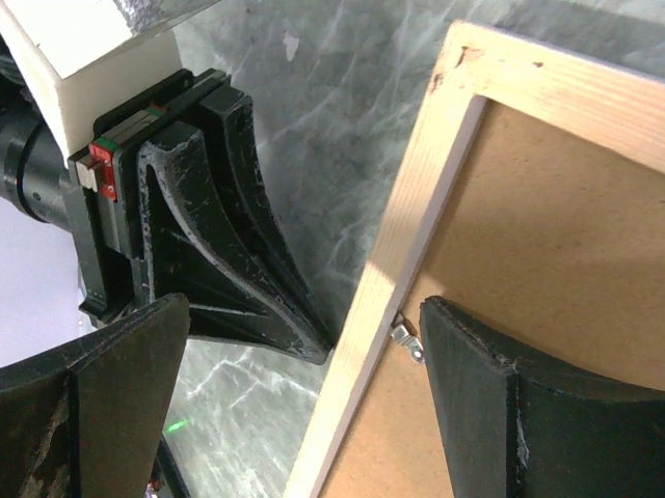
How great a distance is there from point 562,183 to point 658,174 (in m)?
0.021

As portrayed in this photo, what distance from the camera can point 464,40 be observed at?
11.8 cm

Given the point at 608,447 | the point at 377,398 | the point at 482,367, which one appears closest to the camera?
the point at 608,447

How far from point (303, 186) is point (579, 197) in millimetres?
126

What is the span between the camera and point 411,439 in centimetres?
17.5

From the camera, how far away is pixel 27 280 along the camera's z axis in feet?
2.010

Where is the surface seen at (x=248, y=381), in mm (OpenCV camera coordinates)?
(-55, 87, 296)

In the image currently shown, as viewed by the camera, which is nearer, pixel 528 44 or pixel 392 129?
pixel 528 44

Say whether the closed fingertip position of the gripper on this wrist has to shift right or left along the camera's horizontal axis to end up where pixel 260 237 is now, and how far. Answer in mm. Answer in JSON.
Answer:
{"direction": "left", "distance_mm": 21}

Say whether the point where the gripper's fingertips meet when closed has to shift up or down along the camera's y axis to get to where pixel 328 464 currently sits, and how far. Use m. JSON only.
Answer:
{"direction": "down", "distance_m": 0.085}

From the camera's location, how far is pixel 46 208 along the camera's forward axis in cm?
17.2

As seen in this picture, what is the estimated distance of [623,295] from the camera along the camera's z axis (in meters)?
0.112

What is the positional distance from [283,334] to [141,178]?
92 mm

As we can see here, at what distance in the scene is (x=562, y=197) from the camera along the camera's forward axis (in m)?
0.118

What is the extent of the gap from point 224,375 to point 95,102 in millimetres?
235

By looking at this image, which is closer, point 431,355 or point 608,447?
point 608,447

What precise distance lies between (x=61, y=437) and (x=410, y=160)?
0.112 m

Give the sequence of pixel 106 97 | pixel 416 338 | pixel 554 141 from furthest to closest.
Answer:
pixel 416 338 > pixel 106 97 > pixel 554 141

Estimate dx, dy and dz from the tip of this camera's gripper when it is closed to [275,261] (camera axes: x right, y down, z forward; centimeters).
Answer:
(-1.5, -1.3, 4.1)

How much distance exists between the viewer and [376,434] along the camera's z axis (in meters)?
0.190

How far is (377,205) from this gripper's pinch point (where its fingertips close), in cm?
5.4

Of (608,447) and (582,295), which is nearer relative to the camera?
(608,447)

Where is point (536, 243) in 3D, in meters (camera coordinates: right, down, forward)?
(0.056, -0.002, 0.125)

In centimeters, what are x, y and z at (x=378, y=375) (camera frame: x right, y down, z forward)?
(1.8, 5.1, 18.2)

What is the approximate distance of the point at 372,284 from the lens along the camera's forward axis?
6.34 inches

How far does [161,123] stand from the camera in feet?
0.472

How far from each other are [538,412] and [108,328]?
9.4cm
